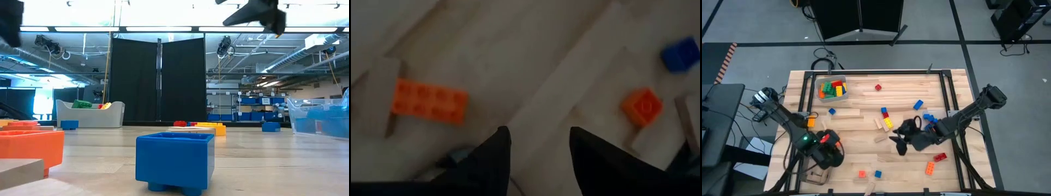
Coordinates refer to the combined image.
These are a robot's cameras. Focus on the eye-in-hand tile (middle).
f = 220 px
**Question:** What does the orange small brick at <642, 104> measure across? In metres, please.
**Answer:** approximately 0.040 metres

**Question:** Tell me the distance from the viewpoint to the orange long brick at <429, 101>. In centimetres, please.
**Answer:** approximately 19.8 centimetres

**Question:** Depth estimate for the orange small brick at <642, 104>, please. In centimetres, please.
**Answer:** approximately 24.4 centimetres

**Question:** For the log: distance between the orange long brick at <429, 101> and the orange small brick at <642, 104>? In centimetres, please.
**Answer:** approximately 22.9 centimetres

